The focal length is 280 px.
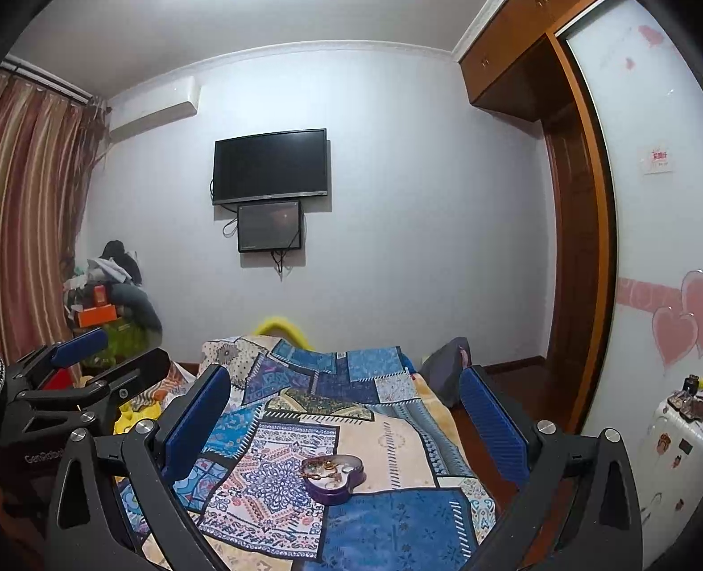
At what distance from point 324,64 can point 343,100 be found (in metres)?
0.37

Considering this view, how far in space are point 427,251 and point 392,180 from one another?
19.41 inches

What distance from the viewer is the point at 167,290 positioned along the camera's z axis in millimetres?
1604

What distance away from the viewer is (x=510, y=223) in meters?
1.71

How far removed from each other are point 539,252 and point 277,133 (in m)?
2.03

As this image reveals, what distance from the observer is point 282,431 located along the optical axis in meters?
0.49

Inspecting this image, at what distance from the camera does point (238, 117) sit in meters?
1.50

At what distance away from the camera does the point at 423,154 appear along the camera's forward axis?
63.65 inches

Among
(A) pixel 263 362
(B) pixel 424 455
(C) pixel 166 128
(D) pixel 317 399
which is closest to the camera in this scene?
(B) pixel 424 455

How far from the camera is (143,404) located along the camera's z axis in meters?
0.79

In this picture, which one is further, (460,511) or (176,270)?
(176,270)

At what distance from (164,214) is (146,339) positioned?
35.31 inches

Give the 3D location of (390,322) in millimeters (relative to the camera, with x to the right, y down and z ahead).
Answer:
(245, 233, 1729)

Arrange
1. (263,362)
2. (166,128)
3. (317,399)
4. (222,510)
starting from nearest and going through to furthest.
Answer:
(222,510) < (317,399) < (263,362) < (166,128)

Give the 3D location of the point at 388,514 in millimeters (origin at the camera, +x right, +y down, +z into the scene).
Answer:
(54, 309, 276)

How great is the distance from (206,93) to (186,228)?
1046 mm

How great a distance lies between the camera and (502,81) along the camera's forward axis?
3.884 ft

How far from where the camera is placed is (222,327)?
1.66 m

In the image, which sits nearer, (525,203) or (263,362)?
(263,362)

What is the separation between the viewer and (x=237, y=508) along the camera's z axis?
0.865ft

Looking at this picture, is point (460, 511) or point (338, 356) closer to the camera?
point (460, 511)

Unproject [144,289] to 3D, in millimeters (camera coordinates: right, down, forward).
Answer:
(-1490, 24, 1587)

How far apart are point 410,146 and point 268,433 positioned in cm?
173.5
